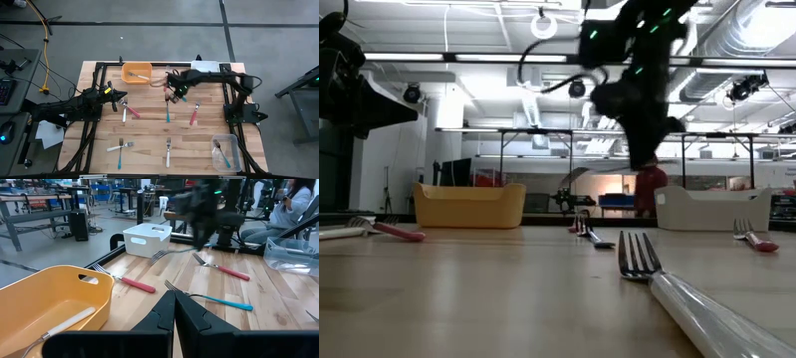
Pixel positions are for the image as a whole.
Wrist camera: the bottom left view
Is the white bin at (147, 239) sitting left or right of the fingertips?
left
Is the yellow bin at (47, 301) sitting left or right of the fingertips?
left
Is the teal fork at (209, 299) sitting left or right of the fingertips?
right
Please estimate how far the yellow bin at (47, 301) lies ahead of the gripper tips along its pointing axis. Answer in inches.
6.5 in
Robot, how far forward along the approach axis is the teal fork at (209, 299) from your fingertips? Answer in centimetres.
22.9 cm
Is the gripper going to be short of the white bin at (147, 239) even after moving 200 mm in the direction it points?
yes
